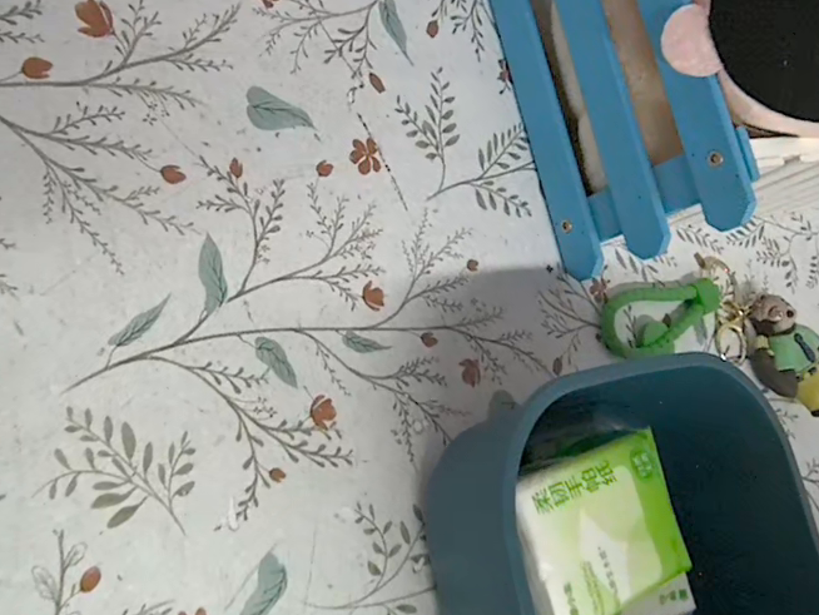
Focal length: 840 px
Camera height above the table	30 centimetres
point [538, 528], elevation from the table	6 centimetres
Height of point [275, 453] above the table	0 centimetres
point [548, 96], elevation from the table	2 centimetres
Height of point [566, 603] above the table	6 centimetres
